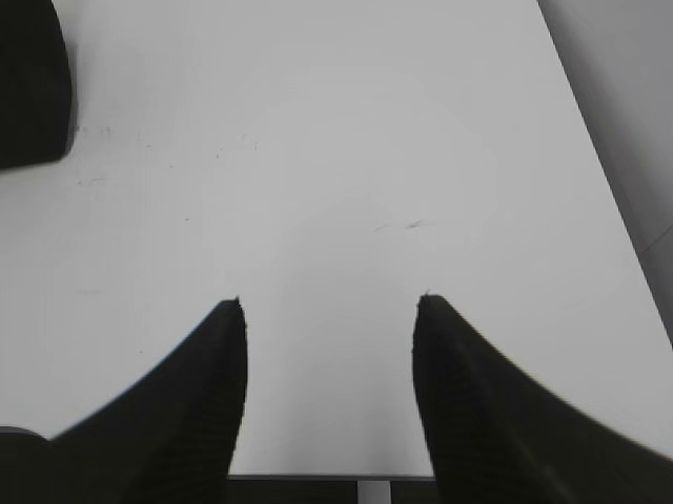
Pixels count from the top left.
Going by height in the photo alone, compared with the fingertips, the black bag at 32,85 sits higher.
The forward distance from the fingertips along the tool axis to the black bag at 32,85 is 0.294 m.
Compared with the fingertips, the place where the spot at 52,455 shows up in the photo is lower.
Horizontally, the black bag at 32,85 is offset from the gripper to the left.
